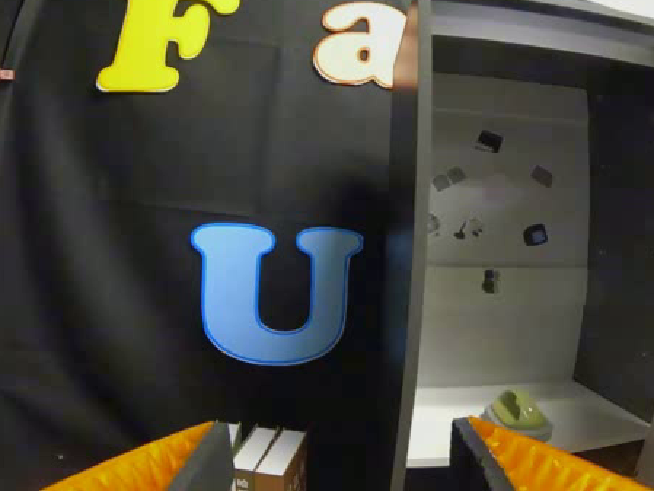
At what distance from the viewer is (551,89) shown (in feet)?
2.547

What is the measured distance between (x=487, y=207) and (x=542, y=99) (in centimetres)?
26.8

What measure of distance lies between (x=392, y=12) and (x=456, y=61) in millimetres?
368

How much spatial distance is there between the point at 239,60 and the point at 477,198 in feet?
1.878

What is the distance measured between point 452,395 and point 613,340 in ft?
0.959

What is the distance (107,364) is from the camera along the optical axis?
0.836 m

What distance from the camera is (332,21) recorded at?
91.0 cm

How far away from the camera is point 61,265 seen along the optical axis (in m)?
0.807

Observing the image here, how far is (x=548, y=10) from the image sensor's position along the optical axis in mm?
500

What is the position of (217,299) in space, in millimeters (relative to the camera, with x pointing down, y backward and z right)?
(121, -881, -211)

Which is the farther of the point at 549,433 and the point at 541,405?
the point at 541,405

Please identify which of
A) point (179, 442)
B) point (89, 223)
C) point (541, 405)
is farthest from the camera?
point (89, 223)

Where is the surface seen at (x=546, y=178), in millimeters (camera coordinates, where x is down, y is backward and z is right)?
(-134, -783, 406)

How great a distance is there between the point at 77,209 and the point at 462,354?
2.551ft

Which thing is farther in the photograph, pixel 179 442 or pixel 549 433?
pixel 549 433

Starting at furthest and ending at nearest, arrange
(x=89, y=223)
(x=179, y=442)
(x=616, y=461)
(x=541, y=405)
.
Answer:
1. (x=89, y=223)
2. (x=541, y=405)
3. (x=616, y=461)
4. (x=179, y=442)

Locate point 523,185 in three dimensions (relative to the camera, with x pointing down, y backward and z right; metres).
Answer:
(-0.118, -0.786, 0.358)

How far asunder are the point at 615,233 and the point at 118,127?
0.949 meters

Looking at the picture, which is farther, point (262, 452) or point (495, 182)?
point (495, 182)

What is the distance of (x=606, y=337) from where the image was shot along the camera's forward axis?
2.219 feet

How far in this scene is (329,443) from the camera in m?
0.906

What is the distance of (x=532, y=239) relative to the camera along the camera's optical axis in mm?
785

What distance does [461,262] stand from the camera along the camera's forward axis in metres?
0.795
